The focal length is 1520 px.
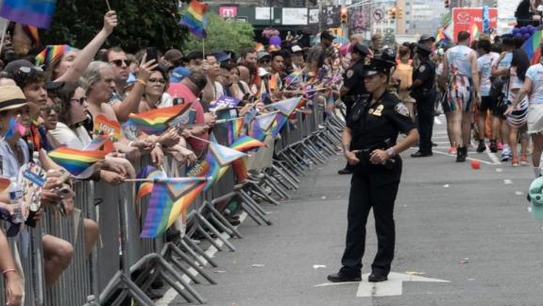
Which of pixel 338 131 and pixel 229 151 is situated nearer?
pixel 229 151

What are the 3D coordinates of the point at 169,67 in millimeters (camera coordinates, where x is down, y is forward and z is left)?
(-971, 17336, 1158)

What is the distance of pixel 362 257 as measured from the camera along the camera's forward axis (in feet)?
43.1

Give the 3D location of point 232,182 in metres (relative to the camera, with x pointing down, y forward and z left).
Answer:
(0.33, 16.95, 0.43)

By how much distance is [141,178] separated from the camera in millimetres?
11002

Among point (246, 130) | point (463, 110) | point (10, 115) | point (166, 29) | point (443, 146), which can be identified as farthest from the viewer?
point (443, 146)

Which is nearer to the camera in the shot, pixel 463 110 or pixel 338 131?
pixel 463 110

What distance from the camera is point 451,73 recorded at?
85.5ft

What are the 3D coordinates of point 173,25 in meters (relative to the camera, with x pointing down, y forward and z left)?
(-1.76, 21.15, 1.36)

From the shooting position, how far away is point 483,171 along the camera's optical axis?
23.1m

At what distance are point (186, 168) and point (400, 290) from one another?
2.53 metres

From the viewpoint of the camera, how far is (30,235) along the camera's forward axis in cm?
827

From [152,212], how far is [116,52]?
2498 mm

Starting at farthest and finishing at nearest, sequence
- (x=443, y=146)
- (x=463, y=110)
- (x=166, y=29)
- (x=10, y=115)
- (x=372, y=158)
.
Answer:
(x=443, y=146) > (x=463, y=110) > (x=166, y=29) > (x=372, y=158) > (x=10, y=115)

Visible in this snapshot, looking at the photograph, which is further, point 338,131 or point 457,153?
point 338,131

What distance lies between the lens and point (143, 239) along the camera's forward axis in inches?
446

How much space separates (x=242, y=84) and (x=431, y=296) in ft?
32.4

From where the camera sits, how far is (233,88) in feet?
65.9

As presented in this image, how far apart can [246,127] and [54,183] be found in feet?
31.3

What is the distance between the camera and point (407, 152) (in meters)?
28.1

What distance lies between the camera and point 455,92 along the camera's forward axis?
25.9 m

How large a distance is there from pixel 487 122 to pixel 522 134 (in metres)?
2.76

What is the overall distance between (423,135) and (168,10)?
24.8ft
